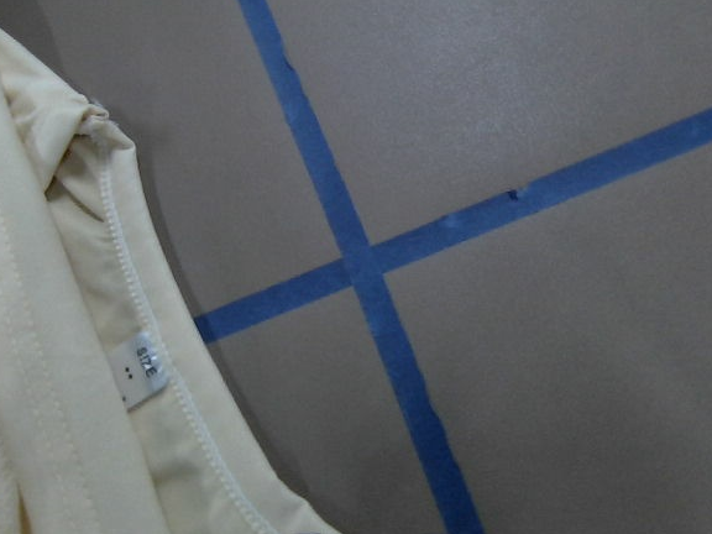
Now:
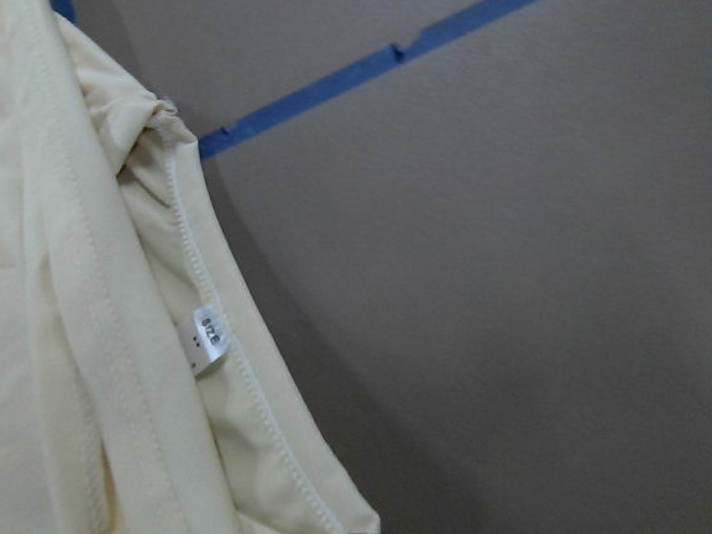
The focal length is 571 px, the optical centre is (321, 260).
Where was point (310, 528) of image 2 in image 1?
out of view
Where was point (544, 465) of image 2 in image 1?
out of view
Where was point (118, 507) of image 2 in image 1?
out of view
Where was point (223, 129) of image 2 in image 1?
[507, 193]
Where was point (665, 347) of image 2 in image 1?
out of view
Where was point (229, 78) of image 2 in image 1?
[509, 128]
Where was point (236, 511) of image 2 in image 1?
out of view
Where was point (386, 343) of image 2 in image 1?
out of view
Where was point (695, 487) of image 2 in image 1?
out of view
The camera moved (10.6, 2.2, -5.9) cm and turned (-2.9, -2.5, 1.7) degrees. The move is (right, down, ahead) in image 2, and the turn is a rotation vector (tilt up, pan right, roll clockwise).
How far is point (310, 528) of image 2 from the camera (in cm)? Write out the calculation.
Same point in image 1: out of view, so can't triangulate
Estimated depth: about 17.0 cm
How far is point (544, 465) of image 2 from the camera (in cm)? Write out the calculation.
Same point in image 1: out of view, so can't triangulate
Estimated depth: about 18.2 cm
